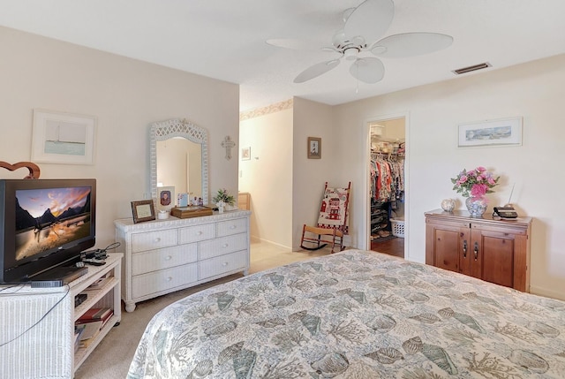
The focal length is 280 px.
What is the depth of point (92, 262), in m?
2.112
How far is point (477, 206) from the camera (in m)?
2.963
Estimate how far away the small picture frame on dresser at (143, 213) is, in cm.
268.0
